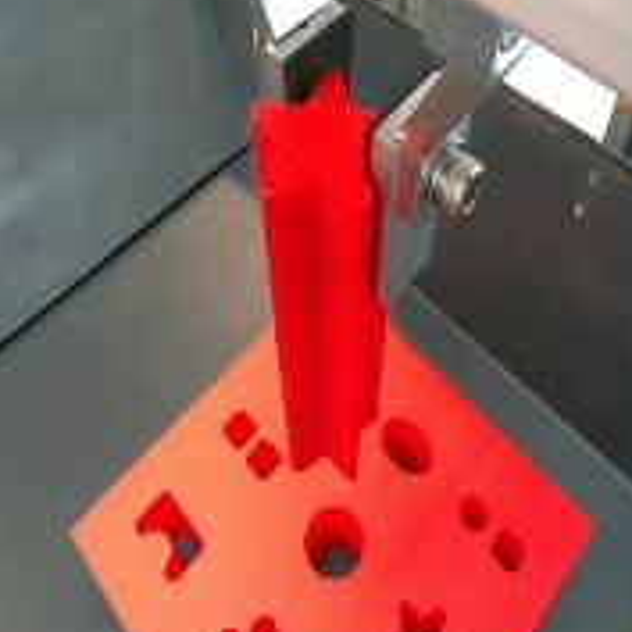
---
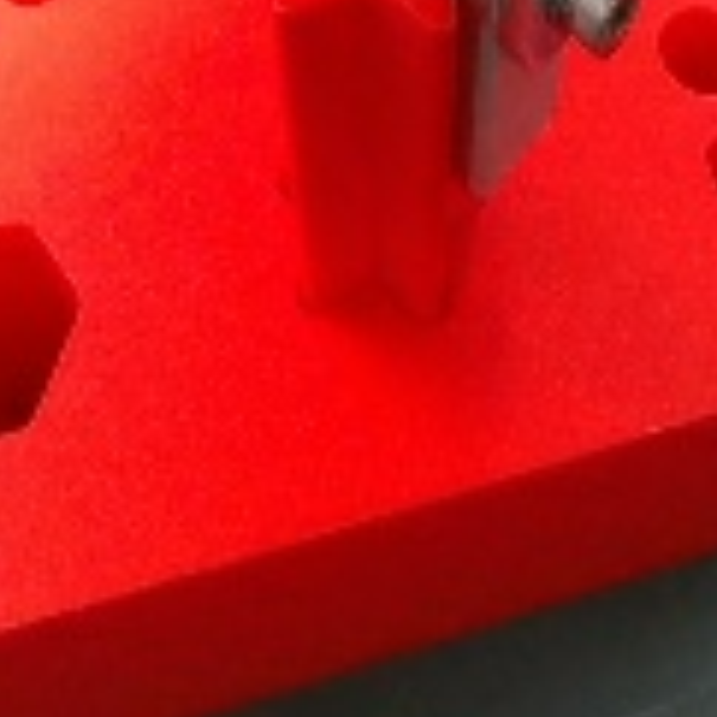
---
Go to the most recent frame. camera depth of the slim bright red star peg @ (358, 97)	13 centimeters
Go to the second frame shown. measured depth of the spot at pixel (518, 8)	11 centimeters
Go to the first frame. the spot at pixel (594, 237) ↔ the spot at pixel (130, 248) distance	39 centimeters
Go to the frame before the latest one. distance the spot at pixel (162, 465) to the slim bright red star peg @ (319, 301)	25 centimeters
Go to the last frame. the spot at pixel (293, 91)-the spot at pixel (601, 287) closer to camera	the spot at pixel (293, 91)
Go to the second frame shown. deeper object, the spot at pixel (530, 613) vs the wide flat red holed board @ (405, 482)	the spot at pixel (530, 613)
